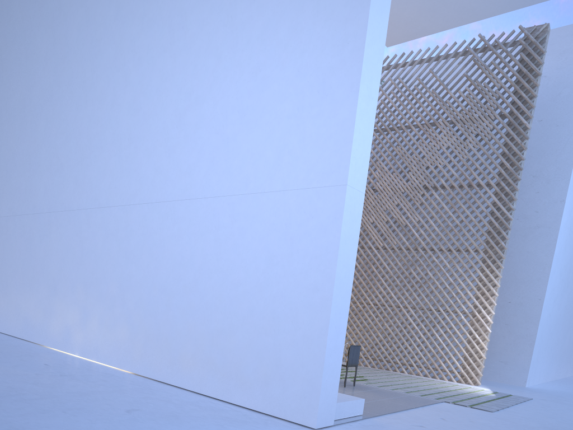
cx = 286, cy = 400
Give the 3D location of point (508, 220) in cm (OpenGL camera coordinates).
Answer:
(270, 218, -560)

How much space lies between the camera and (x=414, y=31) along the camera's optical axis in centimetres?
527

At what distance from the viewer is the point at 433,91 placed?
5.86 meters

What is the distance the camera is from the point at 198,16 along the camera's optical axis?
3127mm

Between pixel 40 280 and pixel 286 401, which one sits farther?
pixel 40 280

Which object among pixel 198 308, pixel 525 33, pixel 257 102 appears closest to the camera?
pixel 257 102

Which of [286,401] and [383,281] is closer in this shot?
[286,401]

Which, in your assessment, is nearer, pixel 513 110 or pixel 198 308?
pixel 198 308

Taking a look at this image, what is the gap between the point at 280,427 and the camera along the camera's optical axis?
9.02 feet

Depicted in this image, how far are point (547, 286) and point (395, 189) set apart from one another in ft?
8.03

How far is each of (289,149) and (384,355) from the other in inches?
214

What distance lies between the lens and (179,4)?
3.24 meters

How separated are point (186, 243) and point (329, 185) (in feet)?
4.18

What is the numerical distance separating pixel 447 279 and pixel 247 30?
4035mm

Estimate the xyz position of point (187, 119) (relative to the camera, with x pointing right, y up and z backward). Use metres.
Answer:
(-0.70, 2.00, -3.27)

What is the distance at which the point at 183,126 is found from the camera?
3312 millimetres

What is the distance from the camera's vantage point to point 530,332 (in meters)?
6.40

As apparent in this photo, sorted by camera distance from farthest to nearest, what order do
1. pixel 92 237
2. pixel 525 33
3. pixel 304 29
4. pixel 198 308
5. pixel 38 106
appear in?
pixel 525 33, pixel 38 106, pixel 92 237, pixel 198 308, pixel 304 29

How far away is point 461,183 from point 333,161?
4.04 meters

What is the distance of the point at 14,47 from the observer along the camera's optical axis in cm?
492

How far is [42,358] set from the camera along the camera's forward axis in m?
4.27

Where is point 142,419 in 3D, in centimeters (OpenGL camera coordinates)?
(-81, -11, -257)

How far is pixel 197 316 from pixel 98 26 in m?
2.75
